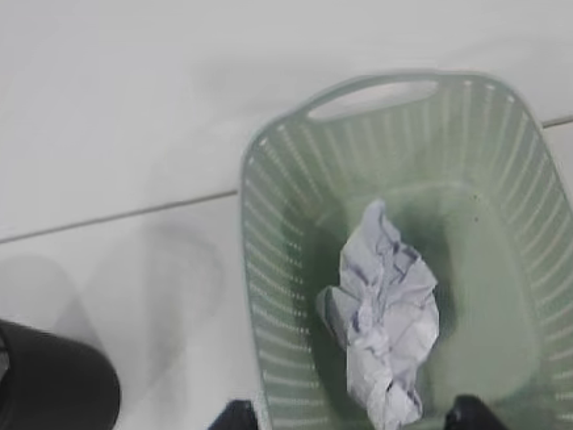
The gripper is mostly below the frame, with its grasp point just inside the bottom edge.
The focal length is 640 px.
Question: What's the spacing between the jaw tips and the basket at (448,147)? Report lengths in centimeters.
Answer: roughly 27.3 cm

